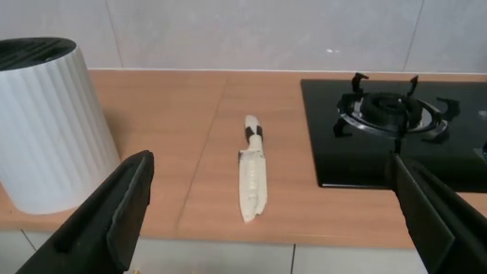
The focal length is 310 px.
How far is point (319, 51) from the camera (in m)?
0.83
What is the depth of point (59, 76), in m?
0.37
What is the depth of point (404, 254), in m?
0.46
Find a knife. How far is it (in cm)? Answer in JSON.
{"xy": [252, 169], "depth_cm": 48.5}
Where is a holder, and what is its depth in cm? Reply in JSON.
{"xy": [30, 127], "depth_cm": 35.8}
